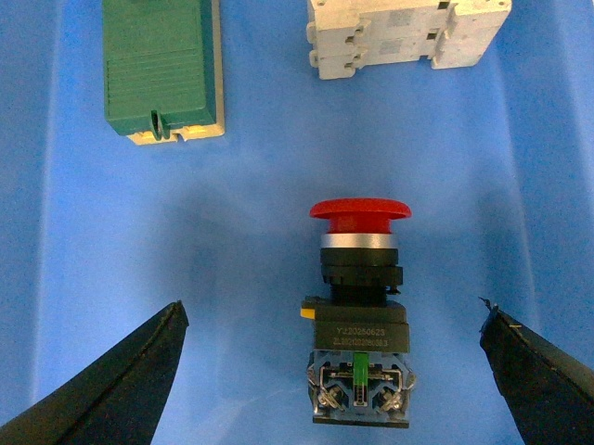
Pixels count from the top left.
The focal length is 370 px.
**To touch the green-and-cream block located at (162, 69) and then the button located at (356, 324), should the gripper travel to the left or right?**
right

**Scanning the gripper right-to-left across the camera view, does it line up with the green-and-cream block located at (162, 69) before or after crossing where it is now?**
after

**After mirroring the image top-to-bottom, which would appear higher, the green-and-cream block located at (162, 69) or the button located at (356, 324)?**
the button

